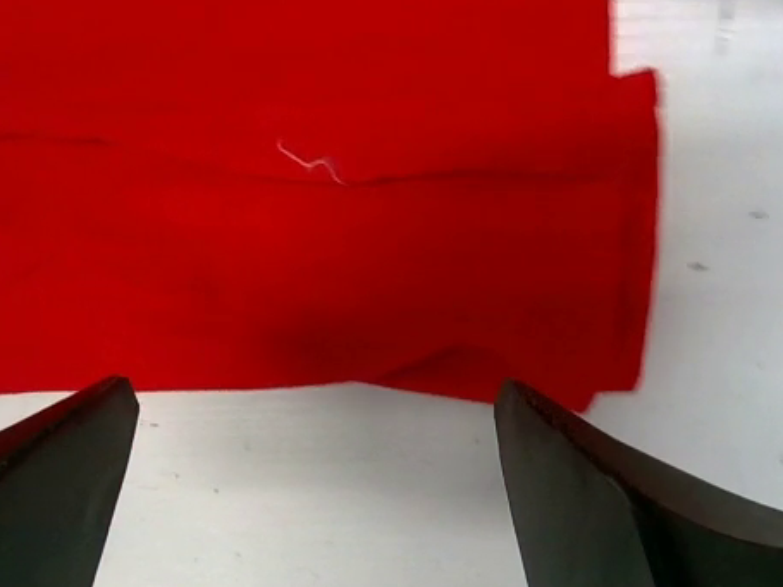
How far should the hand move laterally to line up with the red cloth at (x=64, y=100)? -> Left 8.5 centimetres
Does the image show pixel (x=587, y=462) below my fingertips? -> Yes
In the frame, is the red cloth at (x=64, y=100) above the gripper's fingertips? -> Yes
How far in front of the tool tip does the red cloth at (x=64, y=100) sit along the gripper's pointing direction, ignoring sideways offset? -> 11.1 centimetres
